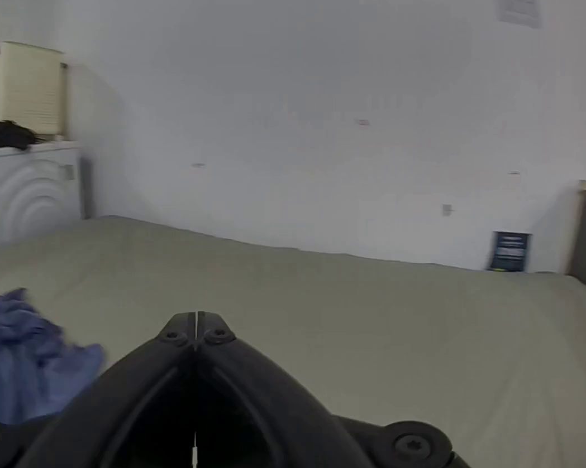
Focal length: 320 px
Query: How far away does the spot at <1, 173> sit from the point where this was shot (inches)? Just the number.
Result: 31.6
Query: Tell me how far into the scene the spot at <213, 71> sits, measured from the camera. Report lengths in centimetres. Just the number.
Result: 113.2
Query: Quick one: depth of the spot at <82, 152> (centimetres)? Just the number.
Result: 135.8
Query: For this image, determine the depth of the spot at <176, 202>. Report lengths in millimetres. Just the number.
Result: 1327
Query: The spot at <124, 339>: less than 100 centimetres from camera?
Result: Yes.
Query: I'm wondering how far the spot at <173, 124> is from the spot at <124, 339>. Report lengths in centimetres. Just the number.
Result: 99.4
